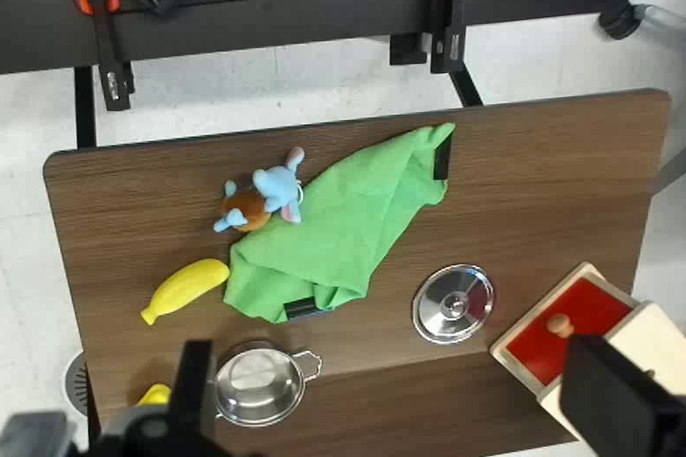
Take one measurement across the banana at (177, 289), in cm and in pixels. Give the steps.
Physical size ≈ 9.9 cm
Edges: (140, 313), (223, 262)
Size in pixels = sqrt((223 - 140)^2 + (313 - 262)^2) = 97 px
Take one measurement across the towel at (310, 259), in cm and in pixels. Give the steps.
Physical size ≈ 24.7 cm
Edges: (244, 313), (434, 161)
Size in pixels = sqrt((434 - 244)^2 + (313 - 161)^2) = 243 px
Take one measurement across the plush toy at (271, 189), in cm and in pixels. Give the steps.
Physical size ≈ 7.5 cm
Edges: (224, 189), (301, 189)
Size in pixels = 301 - 224 = 77 px
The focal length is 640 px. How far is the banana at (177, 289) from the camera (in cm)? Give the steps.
Distance = focal length * physical size / size in pixels = 640 * 9.9 / 97 = 65.3 cm
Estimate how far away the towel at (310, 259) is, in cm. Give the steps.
Distance = focal length * physical size / size in pixels = 640 * 24.7 / 243 = 65.1 cm
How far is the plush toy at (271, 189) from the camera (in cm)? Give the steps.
Distance = focal length * physical size / size in pixels = 640 * 7.5 / 77 = 62.3 cm
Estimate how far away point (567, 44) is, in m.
1.304
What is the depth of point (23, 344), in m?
1.427
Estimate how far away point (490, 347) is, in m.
0.765
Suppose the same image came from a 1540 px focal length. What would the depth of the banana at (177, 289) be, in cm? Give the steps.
Distance = focal length * physical size / size in pixels = 1540 * 9.9 / 97 = 157.2 cm
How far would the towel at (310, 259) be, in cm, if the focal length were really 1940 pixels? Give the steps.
Distance = focal length * physical size / size in pixels = 1940 * 24.7 / 243 = 197.2 cm
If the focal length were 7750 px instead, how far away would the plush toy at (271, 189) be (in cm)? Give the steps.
Distance = focal length * physical size / size in pixels = 7750 * 7.5 / 77 = 754.9 cm
